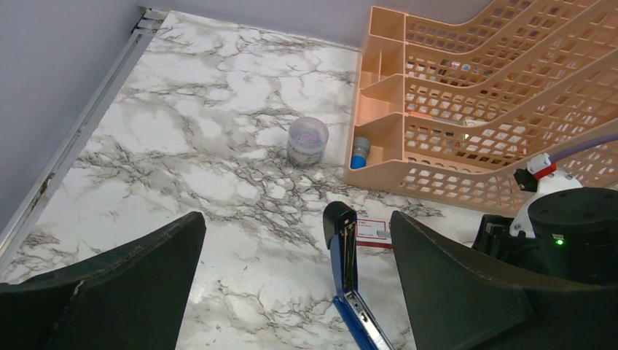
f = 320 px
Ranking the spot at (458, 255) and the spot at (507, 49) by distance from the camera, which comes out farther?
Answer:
The spot at (507, 49)
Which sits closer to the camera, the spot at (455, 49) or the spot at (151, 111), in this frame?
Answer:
The spot at (151, 111)
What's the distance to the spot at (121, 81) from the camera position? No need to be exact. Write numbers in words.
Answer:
Five hundred thirty-three millimetres
